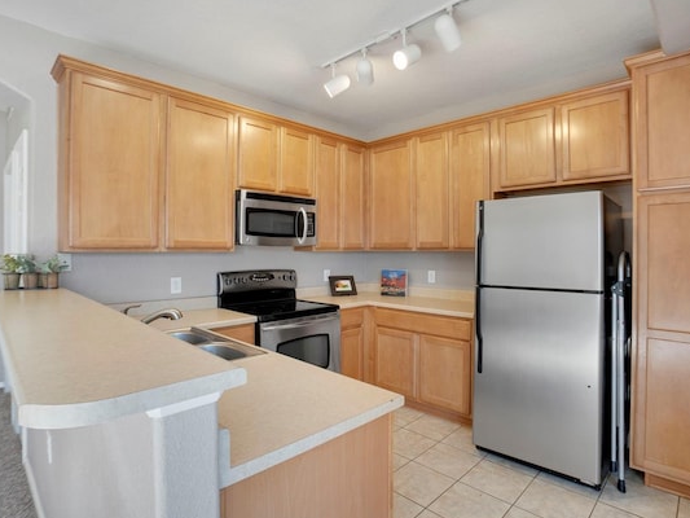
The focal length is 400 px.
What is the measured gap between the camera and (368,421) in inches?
40.6

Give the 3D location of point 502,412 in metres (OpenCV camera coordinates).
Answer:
(0.98, 0.95, 2.40)

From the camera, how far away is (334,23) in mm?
2239

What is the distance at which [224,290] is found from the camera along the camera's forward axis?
310cm

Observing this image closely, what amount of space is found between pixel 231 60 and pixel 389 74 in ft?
3.59

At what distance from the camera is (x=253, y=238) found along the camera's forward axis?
2947 millimetres

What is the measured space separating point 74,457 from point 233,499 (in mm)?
732

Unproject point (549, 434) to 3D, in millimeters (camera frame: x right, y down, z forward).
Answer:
(1168, 1001, 2210)

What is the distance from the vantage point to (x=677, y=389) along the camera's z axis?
1.97 metres

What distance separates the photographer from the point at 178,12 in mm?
2159

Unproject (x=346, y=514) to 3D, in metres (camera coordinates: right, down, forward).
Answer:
(0.00, 0.67, 1.03)

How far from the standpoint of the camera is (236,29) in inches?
90.8

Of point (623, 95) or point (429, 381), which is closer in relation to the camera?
point (623, 95)

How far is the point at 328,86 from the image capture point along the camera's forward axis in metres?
2.62

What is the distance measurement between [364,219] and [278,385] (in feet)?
8.97

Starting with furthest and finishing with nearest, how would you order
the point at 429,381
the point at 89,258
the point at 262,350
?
the point at 429,381 > the point at 89,258 > the point at 262,350

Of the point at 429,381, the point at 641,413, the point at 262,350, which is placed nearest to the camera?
the point at 262,350

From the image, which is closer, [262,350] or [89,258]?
[262,350]

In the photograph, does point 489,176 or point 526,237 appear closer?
point 526,237

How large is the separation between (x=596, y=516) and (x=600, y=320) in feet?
3.11

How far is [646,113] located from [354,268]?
106 inches

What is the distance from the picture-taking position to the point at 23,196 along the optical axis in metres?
2.65

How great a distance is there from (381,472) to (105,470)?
0.70 m
